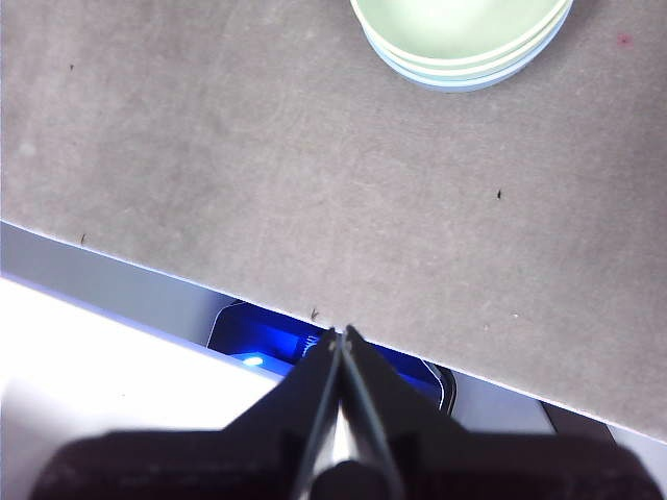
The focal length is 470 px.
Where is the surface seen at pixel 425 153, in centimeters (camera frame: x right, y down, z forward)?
(6.3, -7.1, 35.0)

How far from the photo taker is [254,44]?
0.388 metres

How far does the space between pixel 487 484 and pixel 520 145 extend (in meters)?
0.318

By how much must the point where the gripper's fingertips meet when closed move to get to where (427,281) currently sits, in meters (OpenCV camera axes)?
(0.063, -0.001, 0.210)

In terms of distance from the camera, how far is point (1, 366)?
422mm

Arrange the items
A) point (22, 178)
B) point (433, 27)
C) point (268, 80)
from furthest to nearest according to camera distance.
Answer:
point (22, 178), point (268, 80), point (433, 27)

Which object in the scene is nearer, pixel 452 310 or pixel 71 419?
pixel 452 310

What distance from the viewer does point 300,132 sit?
374 millimetres

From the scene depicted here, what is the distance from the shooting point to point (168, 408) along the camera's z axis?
1.262ft

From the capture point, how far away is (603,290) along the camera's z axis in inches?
12.44

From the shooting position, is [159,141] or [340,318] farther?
[159,141]

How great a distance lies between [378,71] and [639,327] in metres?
0.257

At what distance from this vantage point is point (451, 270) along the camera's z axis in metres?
0.340

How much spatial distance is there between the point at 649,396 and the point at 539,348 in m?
0.073

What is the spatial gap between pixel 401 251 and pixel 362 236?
1.27 inches

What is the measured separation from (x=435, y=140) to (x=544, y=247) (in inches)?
4.30

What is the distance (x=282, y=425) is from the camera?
80mm

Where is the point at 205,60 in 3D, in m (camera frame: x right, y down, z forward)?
(-0.114, -0.158, 0.397)

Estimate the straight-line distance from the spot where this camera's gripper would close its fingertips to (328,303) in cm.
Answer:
22.7

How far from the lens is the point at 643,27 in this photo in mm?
321

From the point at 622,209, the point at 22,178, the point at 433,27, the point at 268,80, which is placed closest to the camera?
the point at 622,209

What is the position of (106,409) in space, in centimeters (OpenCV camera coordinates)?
(-19.8, 13.6, 39.8)

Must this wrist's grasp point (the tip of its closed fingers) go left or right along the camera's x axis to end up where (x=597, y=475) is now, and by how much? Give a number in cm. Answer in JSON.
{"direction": "right", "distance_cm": 2.9}

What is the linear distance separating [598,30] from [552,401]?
0.258 metres

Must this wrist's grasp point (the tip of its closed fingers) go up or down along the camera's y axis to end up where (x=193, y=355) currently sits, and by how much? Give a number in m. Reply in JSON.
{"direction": "down", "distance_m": 0.061}

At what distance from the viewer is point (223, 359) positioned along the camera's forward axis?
0.378 meters

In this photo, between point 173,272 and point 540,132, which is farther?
point 173,272
